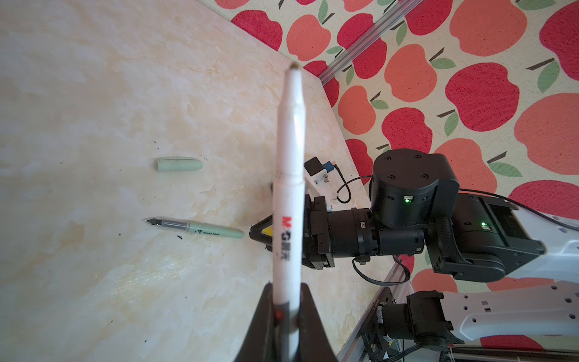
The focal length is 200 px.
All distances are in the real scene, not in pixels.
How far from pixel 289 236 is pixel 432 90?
2.639 ft

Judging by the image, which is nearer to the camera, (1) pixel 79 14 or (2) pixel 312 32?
(1) pixel 79 14

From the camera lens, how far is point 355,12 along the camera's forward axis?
0.67m

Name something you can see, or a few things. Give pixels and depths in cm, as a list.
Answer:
- white pen (289,175): 6.2 cm

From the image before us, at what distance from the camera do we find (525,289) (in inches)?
12.72

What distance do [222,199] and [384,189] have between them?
21.9 centimetres

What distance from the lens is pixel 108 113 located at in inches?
9.32

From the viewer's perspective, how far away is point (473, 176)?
59.7 cm

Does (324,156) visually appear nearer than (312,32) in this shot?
Yes

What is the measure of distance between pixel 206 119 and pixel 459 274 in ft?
1.25

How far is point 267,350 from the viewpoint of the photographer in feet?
0.21

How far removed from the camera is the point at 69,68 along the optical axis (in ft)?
0.74

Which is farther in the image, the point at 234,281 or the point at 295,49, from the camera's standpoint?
the point at 295,49

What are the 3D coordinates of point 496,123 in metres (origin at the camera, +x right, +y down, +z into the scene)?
(0.587, -0.137, 0.562)

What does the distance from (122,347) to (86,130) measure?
0.20 meters

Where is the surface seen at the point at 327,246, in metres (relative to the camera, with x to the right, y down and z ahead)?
(0.046, 0.071, 0.222)

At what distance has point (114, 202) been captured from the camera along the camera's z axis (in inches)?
8.25

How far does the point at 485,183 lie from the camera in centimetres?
58.1
